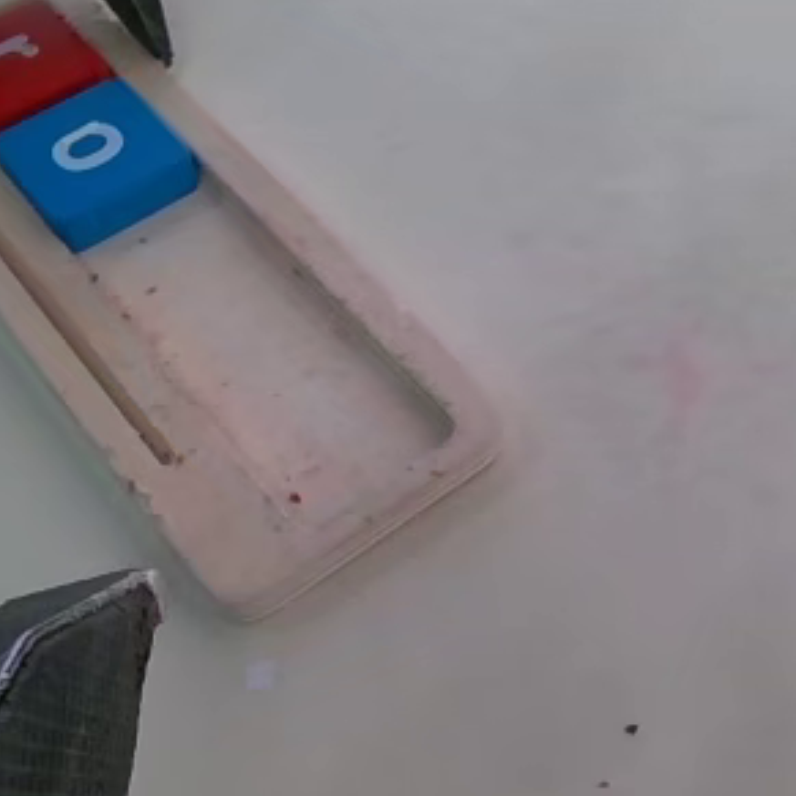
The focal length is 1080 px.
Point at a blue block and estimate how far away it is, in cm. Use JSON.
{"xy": [97, 162], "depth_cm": 22.2}
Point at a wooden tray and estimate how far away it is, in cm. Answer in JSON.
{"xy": [269, 400], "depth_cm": 20.0}
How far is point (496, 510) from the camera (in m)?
0.189
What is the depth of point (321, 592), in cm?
18.2
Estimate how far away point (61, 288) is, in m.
0.215
